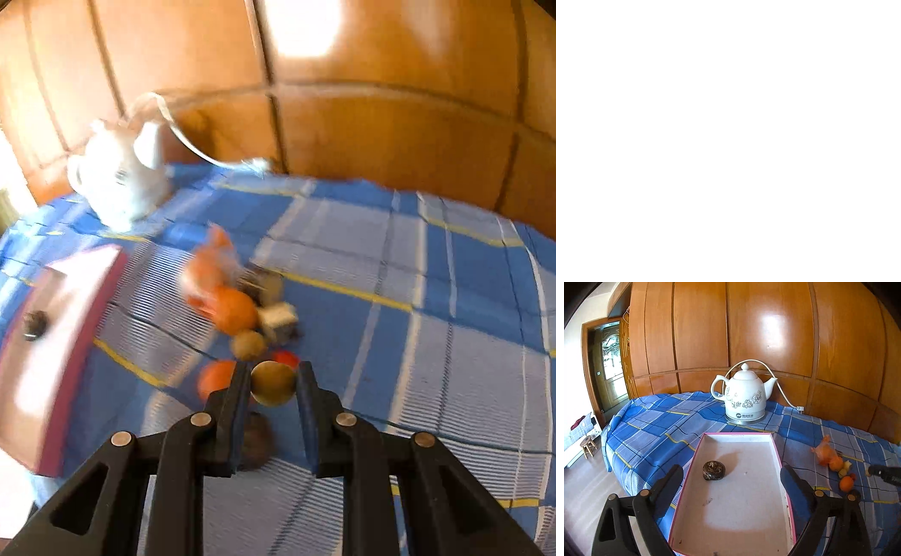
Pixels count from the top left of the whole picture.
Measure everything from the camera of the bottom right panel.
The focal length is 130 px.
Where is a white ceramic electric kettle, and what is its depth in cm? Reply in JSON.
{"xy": [743, 396], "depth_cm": 39.7}
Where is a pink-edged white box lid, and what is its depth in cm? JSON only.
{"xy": [774, 452], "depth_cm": 29.2}
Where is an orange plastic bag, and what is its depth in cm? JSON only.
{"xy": [824, 453], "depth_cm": 26.0}
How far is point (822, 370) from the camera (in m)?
0.394
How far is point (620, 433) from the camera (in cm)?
42.7
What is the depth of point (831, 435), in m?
0.375
